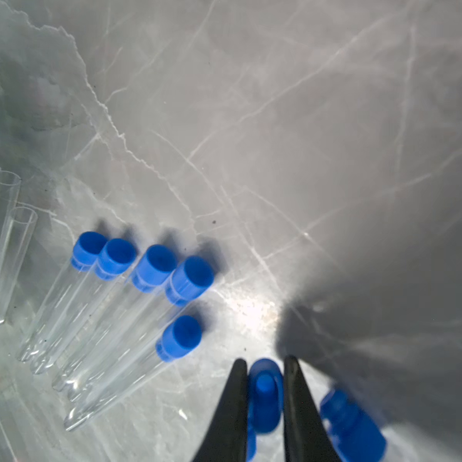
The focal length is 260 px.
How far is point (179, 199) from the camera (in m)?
0.121
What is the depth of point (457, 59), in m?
0.069
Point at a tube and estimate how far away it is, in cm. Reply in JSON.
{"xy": [132, 303], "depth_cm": 15.0}
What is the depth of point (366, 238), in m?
0.086
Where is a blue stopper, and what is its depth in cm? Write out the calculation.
Pixel: (178, 342)
Opposite edges: (168, 326), (189, 352)
Size in pixels = √((189 - 168)² + (352 - 326)²) = 33 px
Actual size ≈ 1.4 cm
Depth = focal length · actual size / size in pixels = 260 · 1.4 / 33 = 11.0 cm
